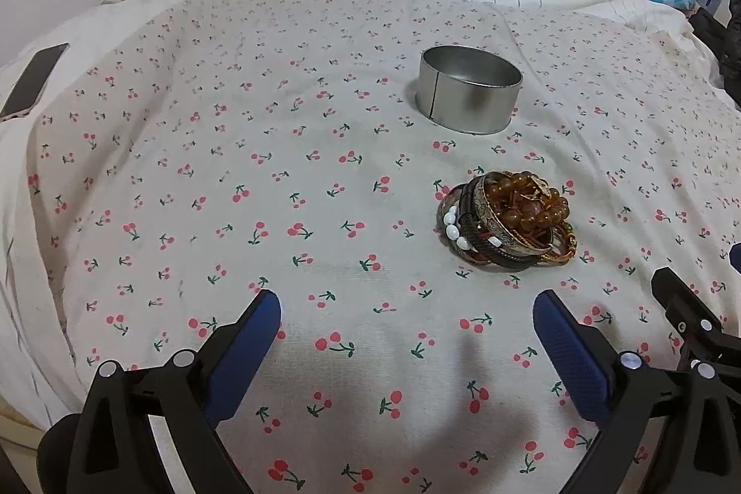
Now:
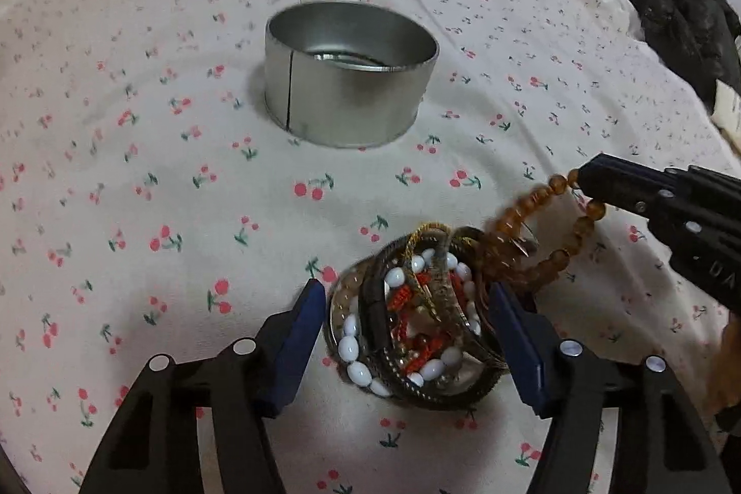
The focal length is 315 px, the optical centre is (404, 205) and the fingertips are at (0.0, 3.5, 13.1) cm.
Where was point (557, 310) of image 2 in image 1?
[589, 240]
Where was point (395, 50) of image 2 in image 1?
[496, 78]
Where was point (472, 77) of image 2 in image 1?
[548, 103]
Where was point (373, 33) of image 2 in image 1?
[484, 68]
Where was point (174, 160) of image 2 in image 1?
[360, 119]
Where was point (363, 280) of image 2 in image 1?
[465, 190]
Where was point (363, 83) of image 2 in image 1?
[478, 97]
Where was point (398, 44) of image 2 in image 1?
[498, 75]
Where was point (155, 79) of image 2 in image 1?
[340, 78]
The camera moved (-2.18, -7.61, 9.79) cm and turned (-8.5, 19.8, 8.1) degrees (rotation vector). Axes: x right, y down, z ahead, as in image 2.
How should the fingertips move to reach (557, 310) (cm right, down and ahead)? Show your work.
In image 1: (589, 240)
Lens distortion: too large to triangulate
Estimated depth ≈ 14.4 cm
Right of the camera ≈ 8.0 cm
Down from the camera ≈ 5.5 cm
From the fingertips = (right, down, depth) - fingertips = (8.0, 5.5, 14.4) - (0.0, 3.5, 13.1) = (8.0, 2.0, 1.3) cm
Would closing now pinch that exact spot? no
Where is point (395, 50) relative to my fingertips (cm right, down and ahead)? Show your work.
In image 1: (496, 78)
Lens distortion: too large to triangulate
Estimated depth ≈ 19.2 cm
Right of the camera ≈ -0.6 cm
Down from the camera ≈ -10.3 cm
From the fingertips = (right, down, depth) - fingertips = (-0.6, -10.3, 19.2) - (0.0, 3.5, 13.1) = (-0.6, -13.8, 6.1) cm
Would closing now pinch that exact spot? no
